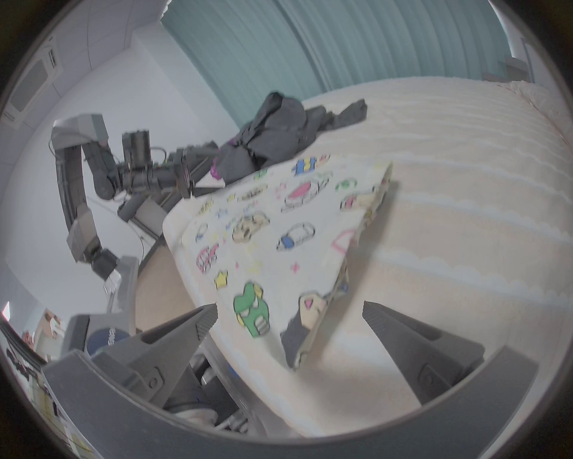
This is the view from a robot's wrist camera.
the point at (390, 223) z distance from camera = 13.6cm
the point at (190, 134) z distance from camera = 187.9cm
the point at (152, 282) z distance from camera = 160.0cm
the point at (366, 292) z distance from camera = 11.1cm
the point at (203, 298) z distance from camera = 19.7cm
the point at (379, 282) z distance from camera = 11.0cm
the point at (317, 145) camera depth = 32.6cm
